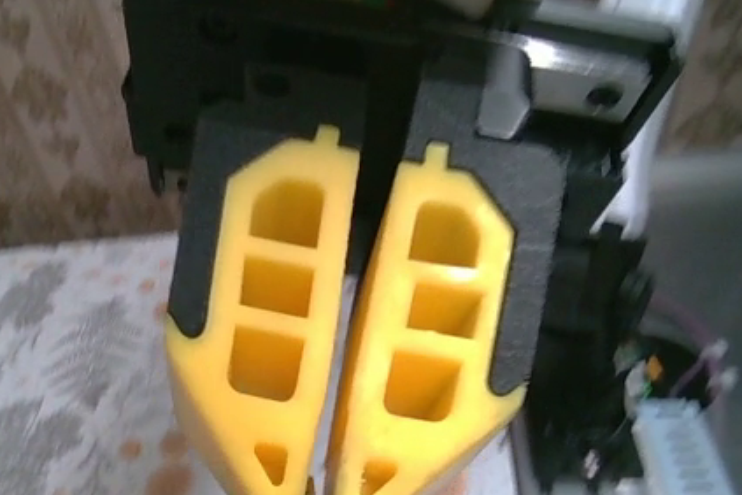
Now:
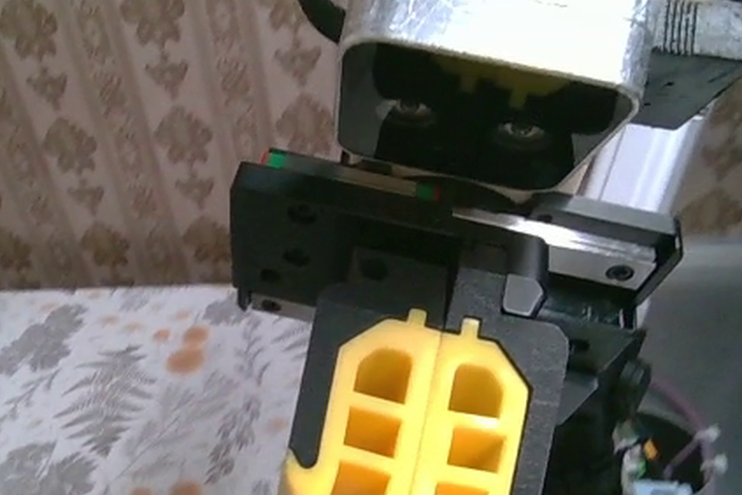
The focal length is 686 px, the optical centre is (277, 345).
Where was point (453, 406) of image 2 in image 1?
[415, 255]
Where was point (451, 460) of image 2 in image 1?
[412, 323]
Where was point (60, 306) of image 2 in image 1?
[42, 263]
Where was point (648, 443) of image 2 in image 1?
[652, 360]
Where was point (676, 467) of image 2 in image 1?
[682, 386]
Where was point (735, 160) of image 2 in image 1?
[738, 65]
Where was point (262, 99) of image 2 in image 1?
hidden
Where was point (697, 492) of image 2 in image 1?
[704, 409]
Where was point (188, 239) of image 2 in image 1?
hidden
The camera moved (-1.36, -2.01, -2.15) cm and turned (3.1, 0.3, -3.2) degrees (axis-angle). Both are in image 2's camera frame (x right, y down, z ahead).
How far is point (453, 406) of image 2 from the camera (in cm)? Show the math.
Match in image 1: (415, 255)
Lens distortion: small
With the camera's turn undone = (415, 255) rotated by (-3.1, -0.3, 3.2) degrees = (414, 300)
Disparity in y = 300 − 406 = -106 px
Pixels from centre = 300 − 345 = -45 px
Depth = (focal length × move down − pixels from centre × move ahead) / disparity = (686 × (-2.01) − (-45) × (-2.15)) / (-106) = (-1378.86 − 96.75) / (-106) = -1475.61 / (-106) = 13.9 cm
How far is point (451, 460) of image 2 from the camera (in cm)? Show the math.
Match in image 1: (412, 323)
Lens distortion: small
With the camera's turn undone = (412, 323) rotated by (-3.1, -0.3, 3.2) degrees = (408, 368)
Disparity in y = 368 − 460 = -92 px
Pixels from centre = 368 − 345 = 23 px
Depth = (focal length × move down − pixels from centre × move ahead) / disparity = (686 × (-2.01) − 23 × (-2.15)) / (-92) = (-1378.86 − (-49.45)) / (-92) = -1329.41 / (-92) = 14.5 cm
